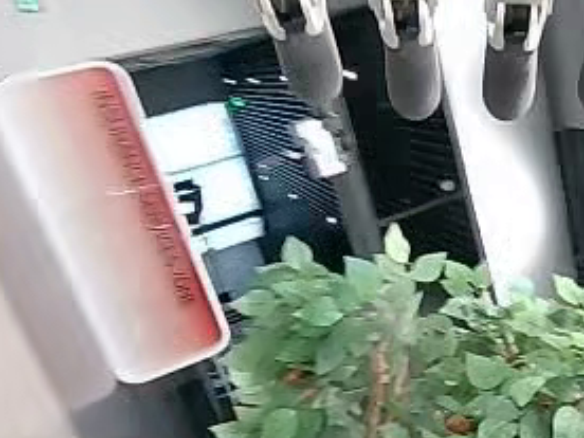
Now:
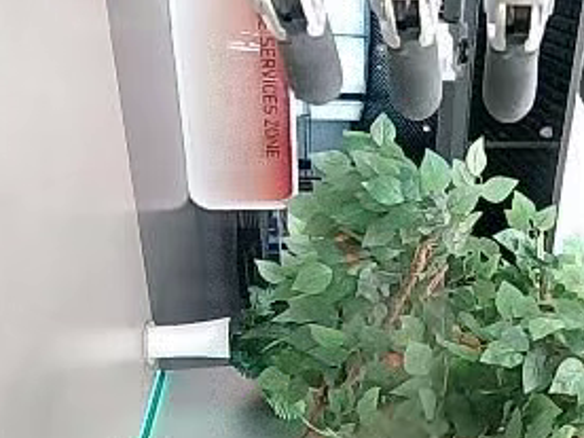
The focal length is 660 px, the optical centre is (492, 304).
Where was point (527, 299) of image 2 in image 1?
[497, 362]
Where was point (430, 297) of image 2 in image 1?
[401, 395]
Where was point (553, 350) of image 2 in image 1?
[542, 405]
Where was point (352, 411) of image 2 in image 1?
out of view
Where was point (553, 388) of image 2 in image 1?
out of view
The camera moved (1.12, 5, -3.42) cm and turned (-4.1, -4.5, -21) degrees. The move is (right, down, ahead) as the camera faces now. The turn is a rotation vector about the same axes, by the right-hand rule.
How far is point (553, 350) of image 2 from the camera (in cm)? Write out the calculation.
Match in image 1: (542, 405)
Lens distortion: small
With the camera's turn undone = (542, 405) rotated by (4.1, 4.5, 21) degrees = (562, 379)
Shift in y = 379 − 350 = 29 px
Pixels from centre = 379 − 304 = 75 px
Depth = (focal length × move down − pixels from centre × move ahead) / shift = (660 × 5 − 75 × (-3.42)) / 29 = (3300 − (-256.5)) / 29 = 3556.5 / 29 = 122.6 cm
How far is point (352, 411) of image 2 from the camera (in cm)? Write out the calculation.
Match in image 1: out of view, so can't triangulate
Depth ≈ 126.0 cm
